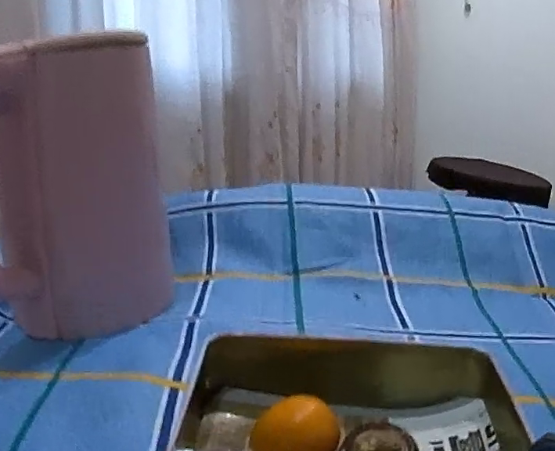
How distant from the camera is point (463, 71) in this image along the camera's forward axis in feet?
7.898

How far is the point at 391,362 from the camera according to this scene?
23.2 cm

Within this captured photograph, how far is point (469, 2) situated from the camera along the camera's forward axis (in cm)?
228.2

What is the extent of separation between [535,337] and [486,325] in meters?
0.043

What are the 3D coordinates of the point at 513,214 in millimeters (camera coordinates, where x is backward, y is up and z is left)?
(-449, 24, -239)

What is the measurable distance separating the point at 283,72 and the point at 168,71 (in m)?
0.431

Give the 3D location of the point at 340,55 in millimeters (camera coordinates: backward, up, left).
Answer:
(-1860, 702, -263)

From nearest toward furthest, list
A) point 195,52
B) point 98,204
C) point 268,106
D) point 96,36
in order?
1. point 96,36
2. point 98,204
3. point 195,52
4. point 268,106

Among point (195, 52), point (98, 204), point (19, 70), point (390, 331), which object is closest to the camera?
point (19, 70)

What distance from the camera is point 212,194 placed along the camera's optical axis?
1.541ft

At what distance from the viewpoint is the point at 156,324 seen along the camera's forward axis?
1.090 feet

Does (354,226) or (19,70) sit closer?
(19,70)

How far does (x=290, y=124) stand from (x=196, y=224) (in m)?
1.193

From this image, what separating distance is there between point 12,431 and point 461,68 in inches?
105.27

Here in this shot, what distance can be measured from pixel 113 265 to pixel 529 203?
2.080 m

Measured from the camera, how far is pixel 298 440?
192mm

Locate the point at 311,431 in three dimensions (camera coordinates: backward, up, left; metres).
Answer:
(-0.194, -0.089, -0.016)

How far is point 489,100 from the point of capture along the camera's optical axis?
93.71 inches

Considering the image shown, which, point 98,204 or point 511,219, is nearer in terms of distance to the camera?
point 98,204

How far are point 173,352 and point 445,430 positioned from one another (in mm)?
176

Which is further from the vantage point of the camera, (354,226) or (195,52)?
(195,52)

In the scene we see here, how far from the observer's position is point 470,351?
8.92 inches

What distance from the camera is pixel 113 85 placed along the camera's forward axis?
0.297 meters
